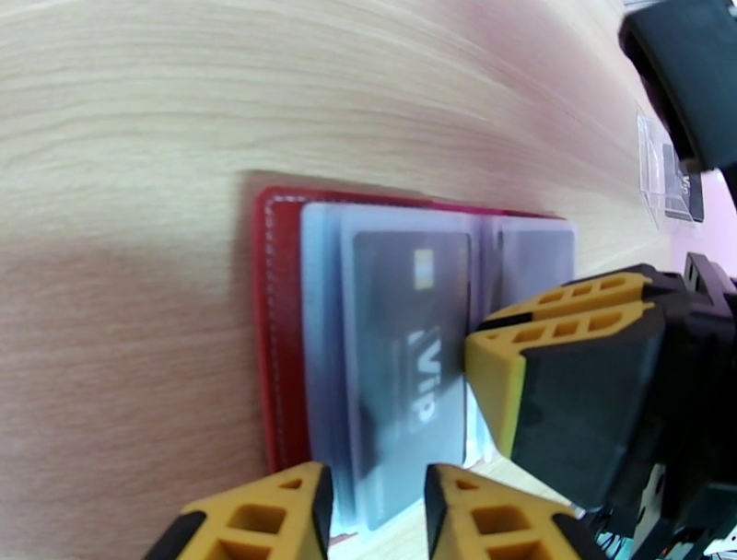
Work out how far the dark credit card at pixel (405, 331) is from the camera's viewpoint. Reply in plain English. Along the camera's viewing axis, the dark credit card at pixel (405, 331) is 0.106 m out.
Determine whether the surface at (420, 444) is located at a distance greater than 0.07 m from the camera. yes
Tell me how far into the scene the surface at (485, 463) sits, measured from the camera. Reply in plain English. The depth of the surface at (485, 463) is 0.153 m.
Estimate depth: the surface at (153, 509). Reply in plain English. Seen from the camera, the surface at (153, 509) lies at a depth of 0.073 m.
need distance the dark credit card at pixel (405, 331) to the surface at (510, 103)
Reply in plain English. The vector from the dark credit card at pixel (405, 331) to the surface at (510, 103) has a length of 0.117 m.
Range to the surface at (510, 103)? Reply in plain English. The range from the camera to the surface at (510, 103) is 0.151 m.
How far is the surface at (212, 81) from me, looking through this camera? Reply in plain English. The camera's distance to the surface at (212, 81) comes out to 0.078 m.
